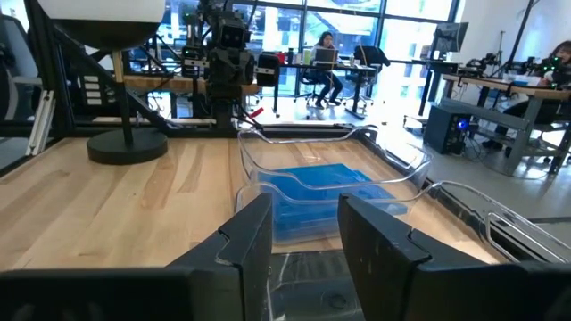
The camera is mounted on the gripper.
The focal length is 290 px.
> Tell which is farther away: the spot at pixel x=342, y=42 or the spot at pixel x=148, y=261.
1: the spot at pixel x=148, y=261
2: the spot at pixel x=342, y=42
2
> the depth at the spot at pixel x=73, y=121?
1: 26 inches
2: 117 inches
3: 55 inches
1
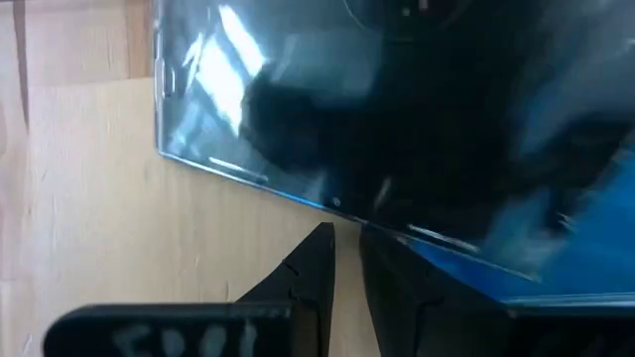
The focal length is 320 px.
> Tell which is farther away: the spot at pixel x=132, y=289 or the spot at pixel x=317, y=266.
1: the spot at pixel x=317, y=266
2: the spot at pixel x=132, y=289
2
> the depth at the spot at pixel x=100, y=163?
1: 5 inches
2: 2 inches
1
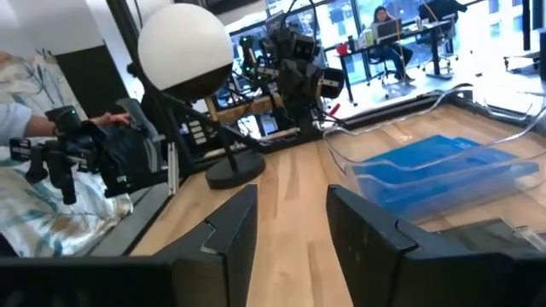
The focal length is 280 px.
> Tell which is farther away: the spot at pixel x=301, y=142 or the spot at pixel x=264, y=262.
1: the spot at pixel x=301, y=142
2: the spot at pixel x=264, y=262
1
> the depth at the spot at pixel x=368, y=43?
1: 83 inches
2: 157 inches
2
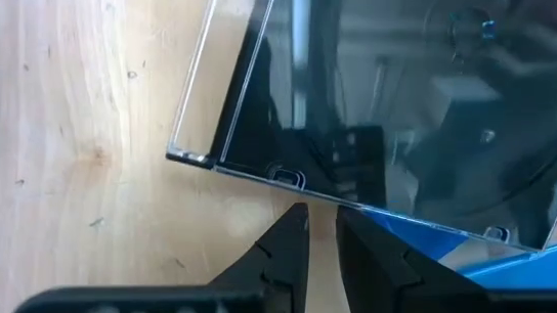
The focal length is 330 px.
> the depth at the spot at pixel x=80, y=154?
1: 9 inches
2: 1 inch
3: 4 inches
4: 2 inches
3
